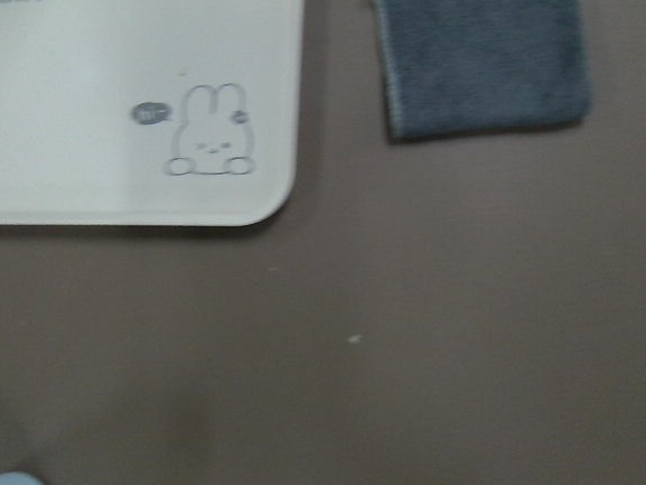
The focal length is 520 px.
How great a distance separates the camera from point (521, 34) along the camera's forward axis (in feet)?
1.066

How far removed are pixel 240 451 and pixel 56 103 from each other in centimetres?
27.1

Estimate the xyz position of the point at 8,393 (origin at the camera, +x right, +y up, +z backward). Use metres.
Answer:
(-0.213, -0.102, -0.346)

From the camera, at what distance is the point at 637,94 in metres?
0.323

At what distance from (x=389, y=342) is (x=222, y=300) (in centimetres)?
11.1

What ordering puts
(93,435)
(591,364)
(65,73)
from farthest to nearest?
(65,73) → (93,435) → (591,364)

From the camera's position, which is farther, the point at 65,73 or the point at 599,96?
the point at 65,73

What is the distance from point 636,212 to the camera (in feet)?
1.036

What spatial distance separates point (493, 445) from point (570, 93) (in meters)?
0.216

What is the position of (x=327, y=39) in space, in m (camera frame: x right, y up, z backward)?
(0.003, 0.137, -0.349)

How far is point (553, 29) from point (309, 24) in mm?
156

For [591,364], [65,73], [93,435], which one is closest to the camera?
[591,364]

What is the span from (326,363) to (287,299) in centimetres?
4.7

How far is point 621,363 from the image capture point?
0.307 m

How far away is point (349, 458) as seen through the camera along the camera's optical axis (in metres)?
0.318

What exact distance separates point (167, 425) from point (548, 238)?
0.877ft

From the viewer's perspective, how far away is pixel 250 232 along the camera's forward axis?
0.340 metres

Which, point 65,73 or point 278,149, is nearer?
point 278,149

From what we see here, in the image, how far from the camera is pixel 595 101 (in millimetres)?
325

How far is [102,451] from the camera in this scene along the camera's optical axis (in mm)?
335

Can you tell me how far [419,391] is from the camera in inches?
12.51

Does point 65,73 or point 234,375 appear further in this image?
point 65,73

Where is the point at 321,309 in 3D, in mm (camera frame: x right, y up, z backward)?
(-1, -43, -330)
